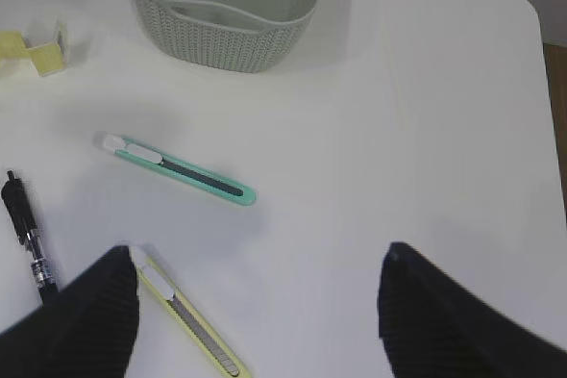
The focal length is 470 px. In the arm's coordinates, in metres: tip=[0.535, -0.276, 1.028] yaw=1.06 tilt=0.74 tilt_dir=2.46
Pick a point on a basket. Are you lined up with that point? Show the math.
Basket: pixel (226, 8)
Going straight down, the gripper lands at: (201, 289)
Offset right in the picture ≈ 0.007 m
Offset up in the picture ≈ 0.193 m
Picture right, in the arm's axes = (cos(yaw), sin(yaw)) = (cos(1.06), sin(1.06)) = (0.489, 0.872)
Picture up, in the arm's axes = (-sin(yaw), cos(yaw)) = (-0.872, 0.489)
Move = offset right · picture right + offset up · picture up = 0.007 · (0.489, 0.872) + 0.193 · (-0.872, 0.489) = (-0.165, 0.100) m
Target = tip + move = (0.535, -0.276) + (-0.165, 0.100) = (0.370, -0.176) m
Distance to move = √((-0.165)² + 0.100²) = 0.193 m
Lined up (within 0.02 m)? 0.193 ≥ 0.02, so no
